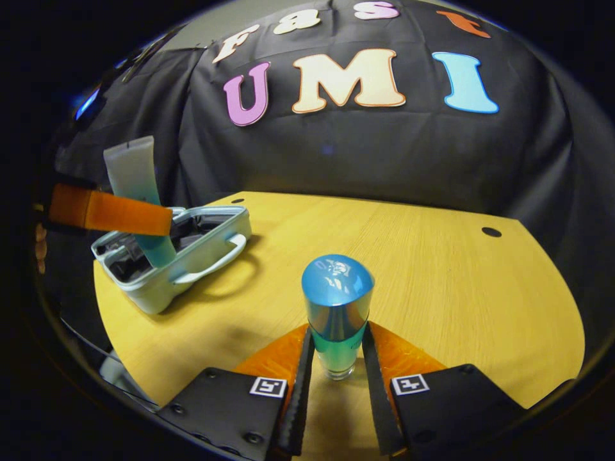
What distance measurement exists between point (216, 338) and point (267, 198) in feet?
2.051

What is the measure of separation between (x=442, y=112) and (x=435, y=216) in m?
0.360

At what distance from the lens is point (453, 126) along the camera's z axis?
39.7cm

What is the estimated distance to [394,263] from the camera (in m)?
0.337

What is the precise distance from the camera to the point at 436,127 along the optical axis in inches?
16.77

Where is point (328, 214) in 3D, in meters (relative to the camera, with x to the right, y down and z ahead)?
(0.058, -0.052, 0.572)

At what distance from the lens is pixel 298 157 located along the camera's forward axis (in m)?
0.686

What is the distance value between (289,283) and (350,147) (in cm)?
49.9

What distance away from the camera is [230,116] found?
0.714 meters

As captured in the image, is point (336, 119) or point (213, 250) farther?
point (336, 119)

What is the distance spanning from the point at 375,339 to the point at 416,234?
0.381 m

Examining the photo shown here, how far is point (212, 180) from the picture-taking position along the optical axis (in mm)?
952

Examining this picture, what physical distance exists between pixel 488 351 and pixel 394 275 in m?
0.208

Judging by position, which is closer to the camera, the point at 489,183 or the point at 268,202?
the point at 489,183

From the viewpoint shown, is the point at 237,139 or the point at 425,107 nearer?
the point at 425,107

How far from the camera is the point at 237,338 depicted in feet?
0.730

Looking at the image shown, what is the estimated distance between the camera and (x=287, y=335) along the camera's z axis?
12.1 centimetres

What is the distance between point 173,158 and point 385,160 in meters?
1.052

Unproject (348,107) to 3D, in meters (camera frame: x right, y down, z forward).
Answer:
(0.108, -0.435, 0.518)

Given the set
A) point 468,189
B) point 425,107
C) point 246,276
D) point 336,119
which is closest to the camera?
point 246,276

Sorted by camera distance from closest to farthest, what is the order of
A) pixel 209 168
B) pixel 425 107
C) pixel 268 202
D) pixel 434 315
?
pixel 434 315, pixel 425 107, pixel 268 202, pixel 209 168

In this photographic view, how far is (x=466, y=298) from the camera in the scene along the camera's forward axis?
8.70 inches

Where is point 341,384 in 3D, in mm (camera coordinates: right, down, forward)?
(26, 175, 148)
